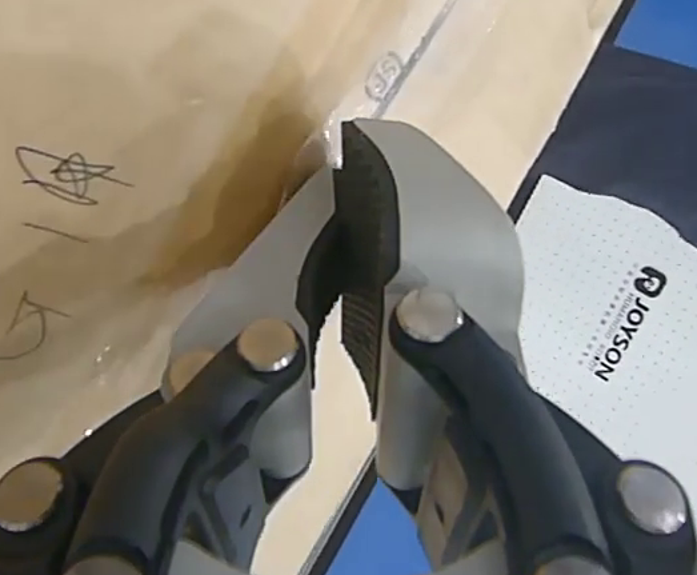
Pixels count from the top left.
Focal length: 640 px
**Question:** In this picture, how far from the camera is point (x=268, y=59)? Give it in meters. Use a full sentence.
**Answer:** The camera sees point (x=268, y=59) at a depth of 0.106 m.

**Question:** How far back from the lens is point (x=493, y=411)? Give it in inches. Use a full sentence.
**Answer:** From the viewpoint of this photo, point (x=493, y=411) is 3.1 in away.

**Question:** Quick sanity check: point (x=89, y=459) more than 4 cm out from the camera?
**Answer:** yes

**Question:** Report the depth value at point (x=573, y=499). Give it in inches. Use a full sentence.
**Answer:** The range from the camera to point (x=573, y=499) is 2.8 in.

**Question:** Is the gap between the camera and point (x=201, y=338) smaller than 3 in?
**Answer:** no

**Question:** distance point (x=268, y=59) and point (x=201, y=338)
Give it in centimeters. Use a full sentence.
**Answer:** As the crow flies, point (x=268, y=59) to point (x=201, y=338) is 4.7 cm.

